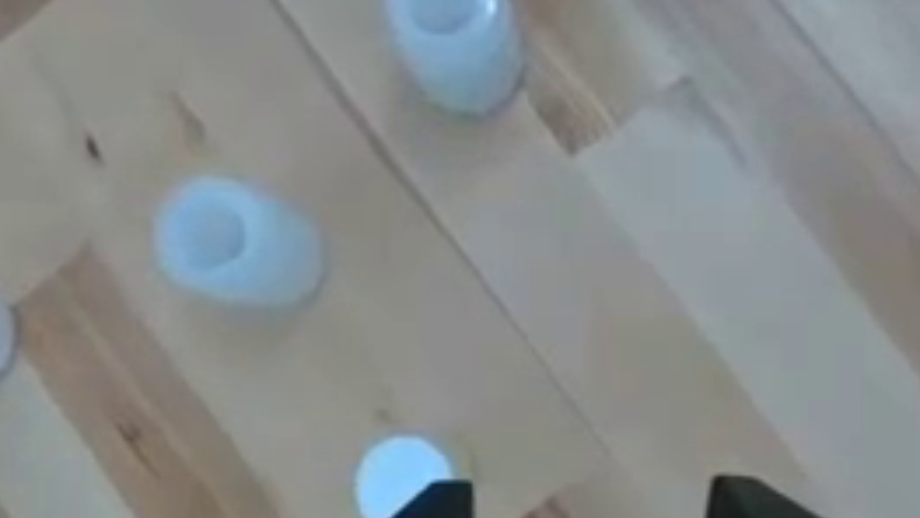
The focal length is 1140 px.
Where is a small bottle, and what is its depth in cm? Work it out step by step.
Location: (453, 26)
Opposite edges: (393, 45), (511, 15)
Span in pixels = sqrt((511 - 393)^2 + (45 - 15)^2) = 122 px
True span: about 3.2 cm
Depth = focal length * true span / span in pixels = 1140 * 3.2 / 122 = 29.9 cm
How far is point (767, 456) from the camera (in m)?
0.34
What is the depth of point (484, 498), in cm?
35.2
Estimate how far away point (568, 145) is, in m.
0.35
